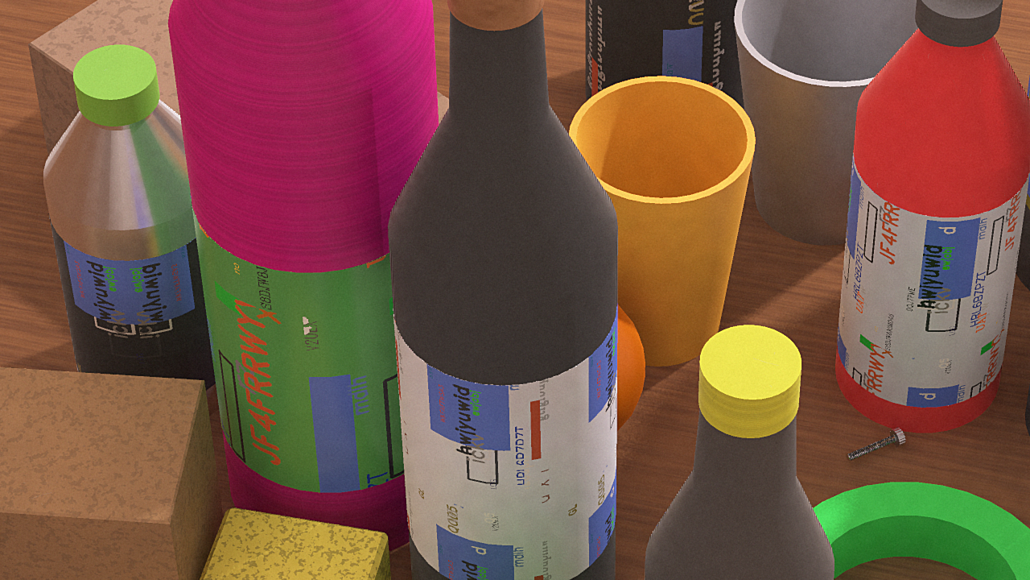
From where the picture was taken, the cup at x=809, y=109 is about 46.3 in away.
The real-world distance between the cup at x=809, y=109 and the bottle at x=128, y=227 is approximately 10.8 in.
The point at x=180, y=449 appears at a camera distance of 41.6 in.
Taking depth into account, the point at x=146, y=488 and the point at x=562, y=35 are 14.8 in apart.
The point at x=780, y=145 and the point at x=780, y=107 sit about 0.9 in from each other.
